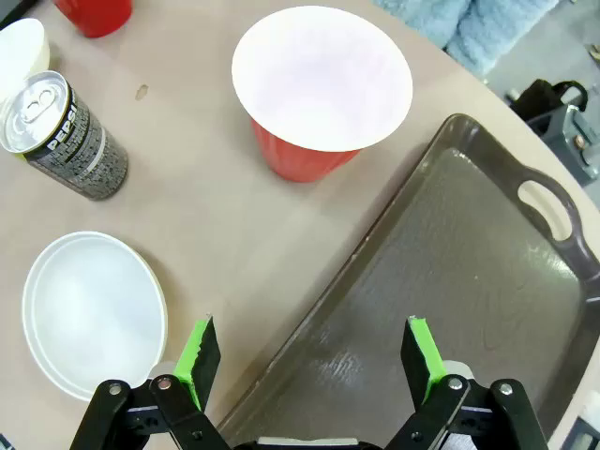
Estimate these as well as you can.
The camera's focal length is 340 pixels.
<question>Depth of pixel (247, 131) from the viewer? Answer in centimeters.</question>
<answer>26.6cm</answer>
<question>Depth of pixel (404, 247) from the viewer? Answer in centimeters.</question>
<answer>26.3cm</answer>
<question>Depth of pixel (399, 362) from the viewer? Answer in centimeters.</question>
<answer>24.7cm</answer>
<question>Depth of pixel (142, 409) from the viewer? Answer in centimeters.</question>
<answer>8.4cm</answer>
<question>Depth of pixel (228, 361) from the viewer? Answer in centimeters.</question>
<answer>23.5cm</answer>
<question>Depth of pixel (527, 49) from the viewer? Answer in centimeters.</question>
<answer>148.2cm</answer>
